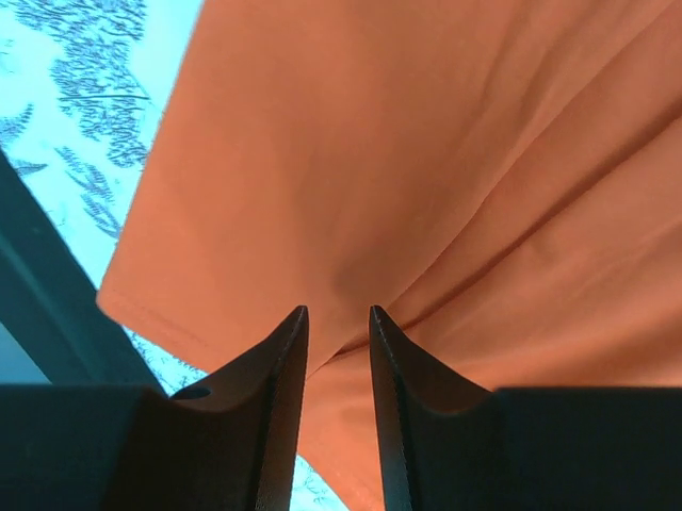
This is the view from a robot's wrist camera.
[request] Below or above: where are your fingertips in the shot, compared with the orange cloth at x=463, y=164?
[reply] Below
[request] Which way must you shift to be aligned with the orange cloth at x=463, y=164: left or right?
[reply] right
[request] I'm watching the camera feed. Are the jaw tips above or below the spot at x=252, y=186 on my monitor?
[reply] Below
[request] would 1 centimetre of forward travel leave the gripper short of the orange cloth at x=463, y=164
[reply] Yep
